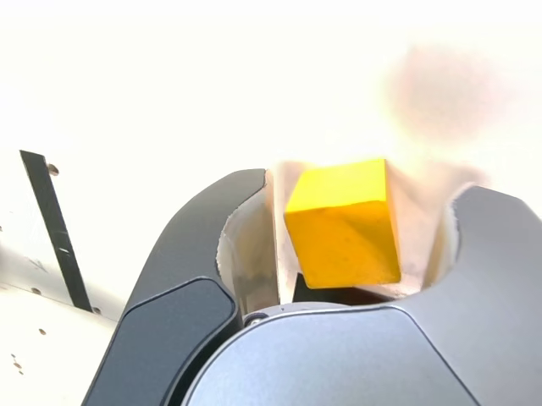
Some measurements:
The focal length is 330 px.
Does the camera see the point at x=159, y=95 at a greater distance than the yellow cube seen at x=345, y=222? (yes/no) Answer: yes
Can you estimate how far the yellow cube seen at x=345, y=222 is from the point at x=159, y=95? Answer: About 11.3cm, straight-line.
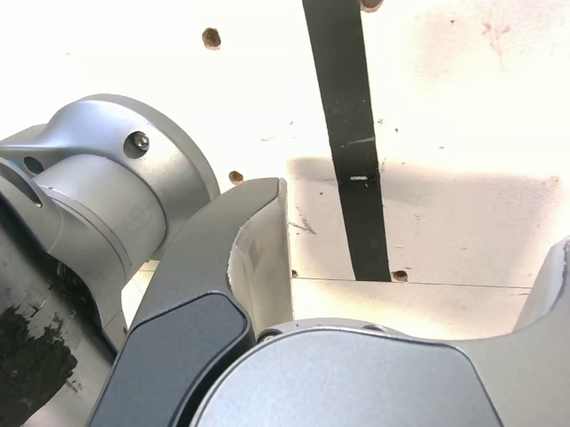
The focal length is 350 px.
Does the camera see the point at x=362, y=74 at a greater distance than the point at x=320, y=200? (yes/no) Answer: no
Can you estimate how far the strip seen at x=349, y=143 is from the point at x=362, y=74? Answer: About 3.0cm, straight-line.
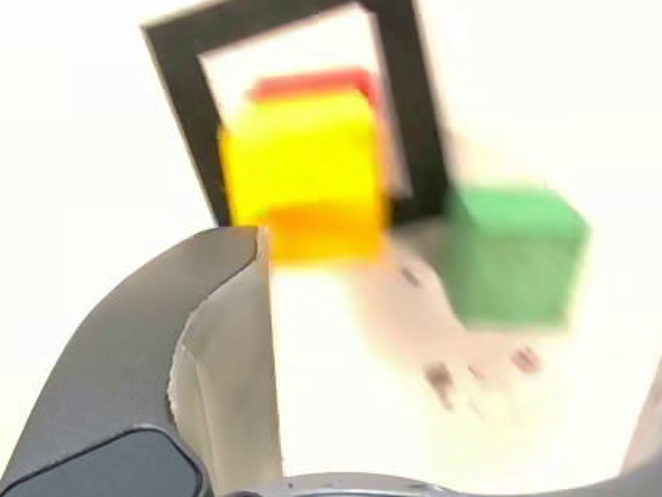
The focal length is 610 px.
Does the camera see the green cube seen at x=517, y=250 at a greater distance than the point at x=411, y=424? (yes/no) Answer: no
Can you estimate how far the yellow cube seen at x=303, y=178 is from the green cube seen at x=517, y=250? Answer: About 9.7cm, straight-line.
